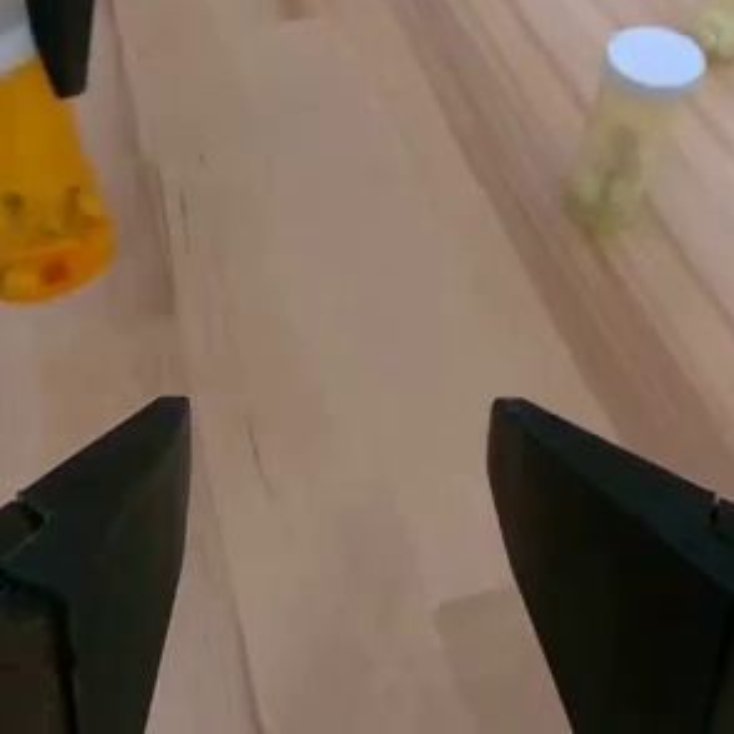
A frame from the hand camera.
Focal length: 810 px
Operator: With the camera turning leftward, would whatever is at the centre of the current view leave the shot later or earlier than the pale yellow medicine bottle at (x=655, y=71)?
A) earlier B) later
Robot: B
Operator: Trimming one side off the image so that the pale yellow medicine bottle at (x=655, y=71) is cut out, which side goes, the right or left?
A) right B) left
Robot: A
